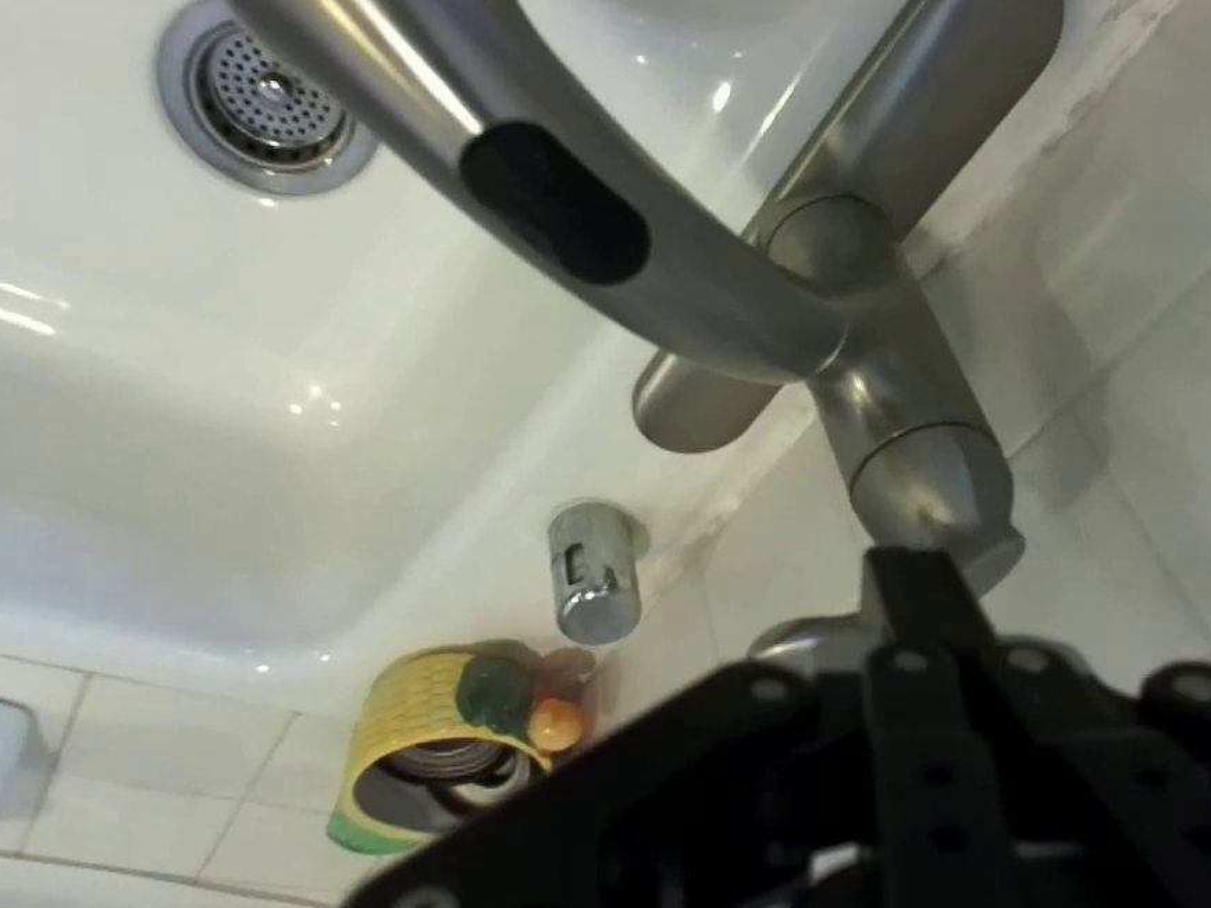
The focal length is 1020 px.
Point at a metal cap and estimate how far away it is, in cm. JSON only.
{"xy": [595, 569], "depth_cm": 50.5}
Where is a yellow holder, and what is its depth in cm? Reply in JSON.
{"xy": [437, 751], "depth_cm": 60.2}
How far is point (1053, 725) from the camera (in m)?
0.111
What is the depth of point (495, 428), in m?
0.543
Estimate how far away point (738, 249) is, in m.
0.231
